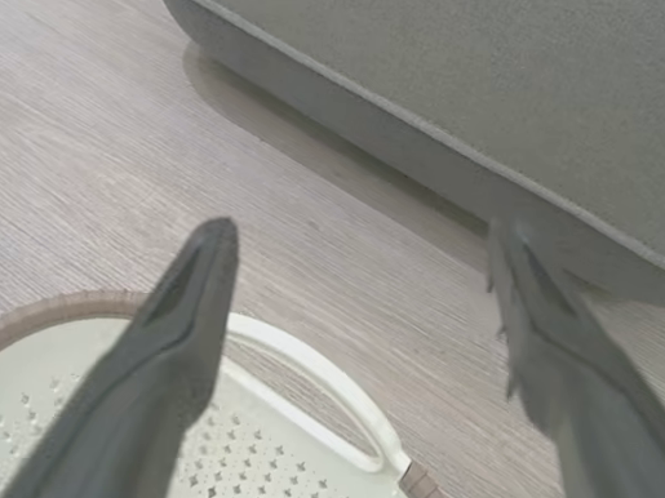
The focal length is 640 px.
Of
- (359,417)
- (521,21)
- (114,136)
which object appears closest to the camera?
(359,417)

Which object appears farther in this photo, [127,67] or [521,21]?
[127,67]

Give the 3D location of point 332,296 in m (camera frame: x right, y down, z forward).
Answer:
(0.000, 0.036, 0.508)

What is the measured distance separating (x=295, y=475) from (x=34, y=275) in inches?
10.16

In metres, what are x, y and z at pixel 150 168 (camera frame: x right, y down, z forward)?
(-0.156, -0.070, 0.547)

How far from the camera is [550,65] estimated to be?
381mm

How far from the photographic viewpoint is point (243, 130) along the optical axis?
595mm

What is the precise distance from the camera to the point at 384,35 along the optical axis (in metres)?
0.433

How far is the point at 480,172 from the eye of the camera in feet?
1.549

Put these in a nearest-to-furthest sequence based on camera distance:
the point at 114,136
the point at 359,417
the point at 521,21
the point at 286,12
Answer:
the point at 359,417 → the point at 521,21 → the point at 286,12 → the point at 114,136

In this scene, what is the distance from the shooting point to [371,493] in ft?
0.954

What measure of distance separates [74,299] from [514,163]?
0.983 ft

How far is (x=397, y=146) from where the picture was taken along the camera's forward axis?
0.512 meters

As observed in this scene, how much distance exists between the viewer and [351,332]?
494 millimetres

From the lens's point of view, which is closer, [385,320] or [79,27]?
[385,320]

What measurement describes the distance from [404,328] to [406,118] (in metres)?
0.165

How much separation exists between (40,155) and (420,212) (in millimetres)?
327

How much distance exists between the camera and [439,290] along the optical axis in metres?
0.533

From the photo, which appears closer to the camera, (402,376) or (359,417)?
(359,417)

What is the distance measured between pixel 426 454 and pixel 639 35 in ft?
1.002

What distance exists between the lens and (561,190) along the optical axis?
1.436ft

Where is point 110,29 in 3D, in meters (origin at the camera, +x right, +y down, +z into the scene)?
(-0.229, -0.226, 0.639)

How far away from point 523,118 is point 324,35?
0.529 feet
